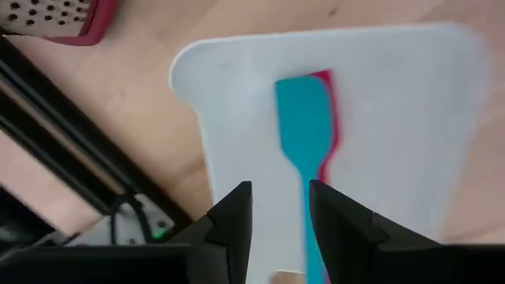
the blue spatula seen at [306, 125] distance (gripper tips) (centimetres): 7.9
